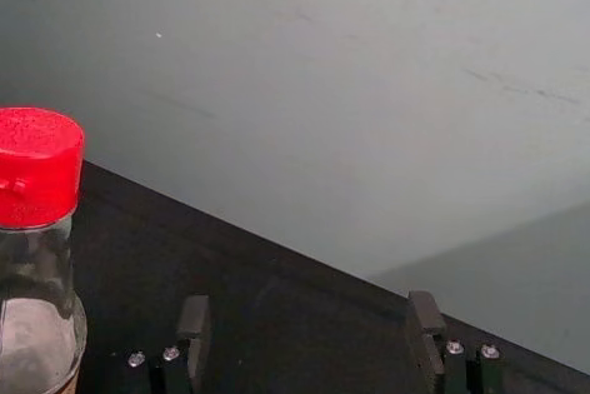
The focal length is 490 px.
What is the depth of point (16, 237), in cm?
13.1
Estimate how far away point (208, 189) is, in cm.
75.3
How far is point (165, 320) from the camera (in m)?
0.302
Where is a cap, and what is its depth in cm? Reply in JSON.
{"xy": [23, 158], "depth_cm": 12.0}
